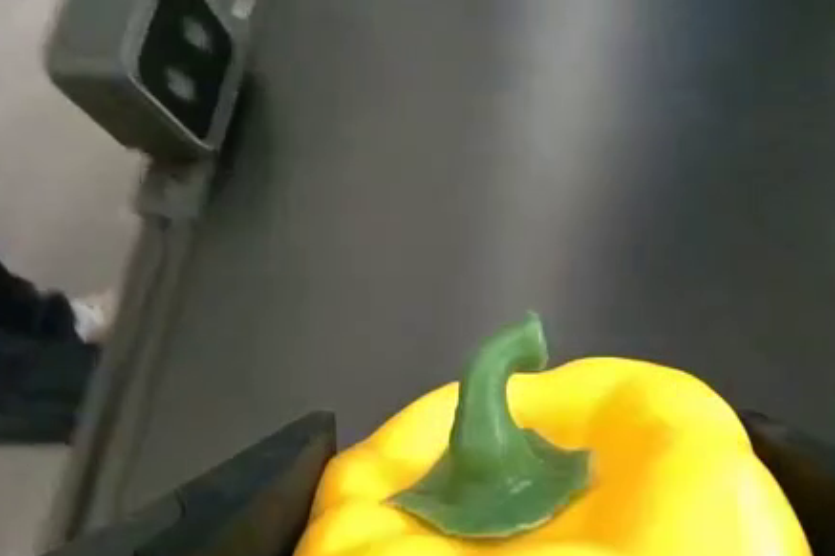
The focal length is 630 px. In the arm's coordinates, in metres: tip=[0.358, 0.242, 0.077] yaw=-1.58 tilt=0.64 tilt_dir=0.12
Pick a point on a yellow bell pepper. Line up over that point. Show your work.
Yellow bell pepper: pixel (555, 524)
Where the gripper would land: (551, 450)
Gap right in the picture ≈ 0.000 m
Gap up in the picture ≈ -0.012 m
Picture right, in the arm's axes = (cos(yaw), sin(yaw)) = (cos(-1.58), sin(-1.58)) = (-0.009, -1.000)
Picture up, in the arm's axes = (-sin(yaw), cos(yaw)) = (1.000, -0.009)
Move = gap right · picture right + gap up · picture up = 0.000 · (-0.009, -1.000) + (-0.012) · (1.000, -0.009) = (-0.012, 0.000) m
Target = tip + move = (0.358, 0.242) + (-0.012, 0.000) = (0.346, 0.242) m
Distance to move = √((-0.012)² + 0.000²) = 0.012 m
Lined up before moving (within 0.02 m)? 0.012 < 0.02, so yes
